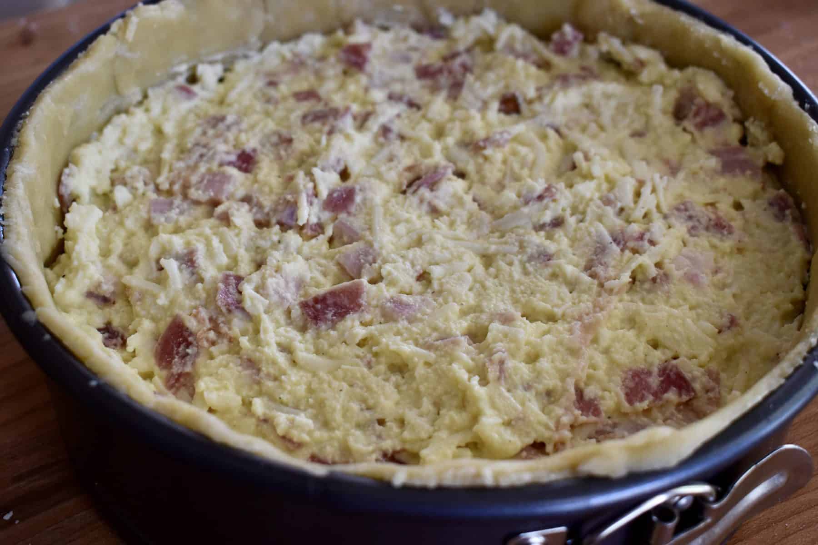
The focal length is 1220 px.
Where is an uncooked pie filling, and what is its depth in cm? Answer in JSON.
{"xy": [435, 241], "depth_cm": 36.5}
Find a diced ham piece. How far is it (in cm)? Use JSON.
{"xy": [177, 356], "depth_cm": 33.5}
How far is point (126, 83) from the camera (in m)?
0.409
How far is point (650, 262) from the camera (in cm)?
35.7
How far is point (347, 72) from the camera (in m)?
0.437
